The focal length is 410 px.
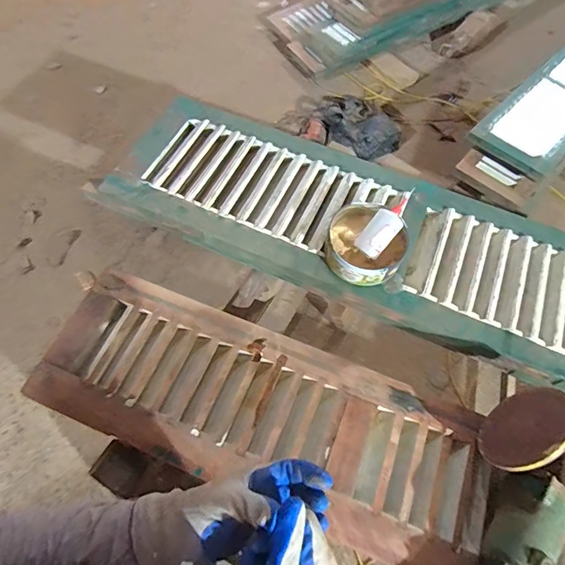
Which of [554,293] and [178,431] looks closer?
[178,431]

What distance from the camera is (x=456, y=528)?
644 mm

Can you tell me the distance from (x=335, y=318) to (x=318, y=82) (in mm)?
1521

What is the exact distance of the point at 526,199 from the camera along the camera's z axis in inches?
63.87

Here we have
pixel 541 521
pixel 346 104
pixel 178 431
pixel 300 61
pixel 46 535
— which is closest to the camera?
pixel 46 535

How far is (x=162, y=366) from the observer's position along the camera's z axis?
0.755 metres

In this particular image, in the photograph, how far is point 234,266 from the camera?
1.689 meters

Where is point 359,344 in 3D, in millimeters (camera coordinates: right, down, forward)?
(302, 242, 1605)

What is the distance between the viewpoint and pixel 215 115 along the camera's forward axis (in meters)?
0.991

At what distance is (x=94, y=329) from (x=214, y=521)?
51.9 centimetres

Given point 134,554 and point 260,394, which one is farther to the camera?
point 260,394

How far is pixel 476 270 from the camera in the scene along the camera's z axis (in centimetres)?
81.1

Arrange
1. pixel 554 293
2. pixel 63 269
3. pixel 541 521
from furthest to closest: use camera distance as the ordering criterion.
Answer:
pixel 63 269 → pixel 554 293 → pixel 541 521

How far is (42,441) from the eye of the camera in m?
1.383

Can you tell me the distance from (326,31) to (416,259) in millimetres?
1952

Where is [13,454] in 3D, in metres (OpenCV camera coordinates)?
(-0.898, 0.574, 1.373)

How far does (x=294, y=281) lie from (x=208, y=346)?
21.9 cm

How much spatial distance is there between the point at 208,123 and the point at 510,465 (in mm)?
897

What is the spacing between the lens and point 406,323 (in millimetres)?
786

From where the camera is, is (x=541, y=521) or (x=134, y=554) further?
(x=541, y=521)

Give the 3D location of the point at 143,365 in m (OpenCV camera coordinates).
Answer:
(-0.255, 0.152, 0.755)

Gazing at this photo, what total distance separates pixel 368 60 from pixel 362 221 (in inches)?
74.47

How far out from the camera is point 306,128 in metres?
2.038
